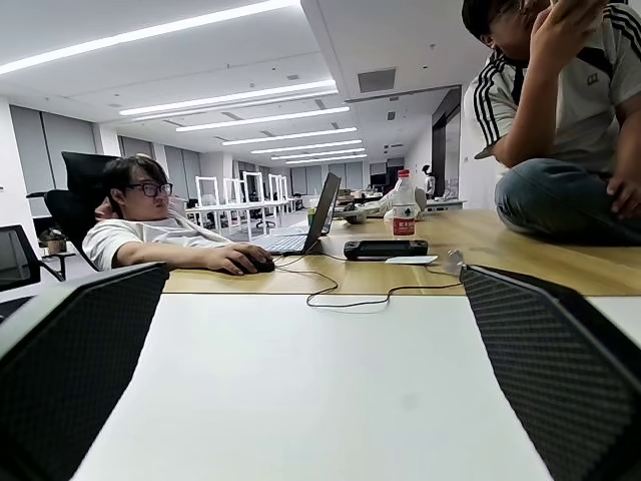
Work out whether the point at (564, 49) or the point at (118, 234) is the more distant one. the point at (118, 234)
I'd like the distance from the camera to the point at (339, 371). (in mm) 285 mm
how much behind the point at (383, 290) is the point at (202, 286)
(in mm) 91 mm
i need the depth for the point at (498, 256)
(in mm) 654 mm
